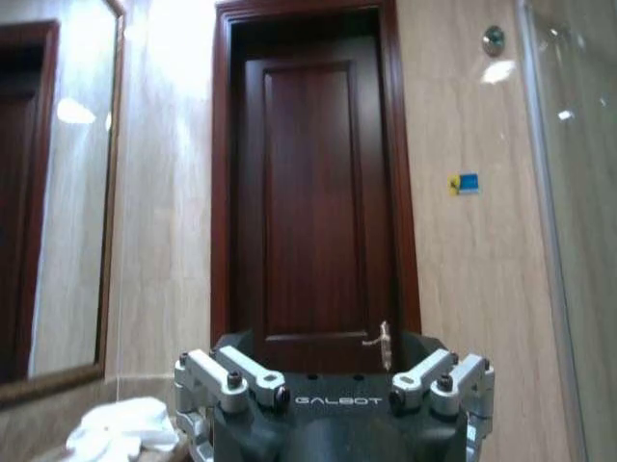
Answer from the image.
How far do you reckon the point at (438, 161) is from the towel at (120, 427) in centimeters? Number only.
126.0

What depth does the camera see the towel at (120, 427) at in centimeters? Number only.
88.6

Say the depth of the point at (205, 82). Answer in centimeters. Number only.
130.1

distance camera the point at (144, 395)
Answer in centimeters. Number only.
114.0

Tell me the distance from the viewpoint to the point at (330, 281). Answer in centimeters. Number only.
127.2

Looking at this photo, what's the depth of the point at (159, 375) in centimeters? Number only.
115.5

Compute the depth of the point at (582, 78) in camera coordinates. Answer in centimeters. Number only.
114.6

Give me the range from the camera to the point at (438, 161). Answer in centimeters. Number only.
122.6

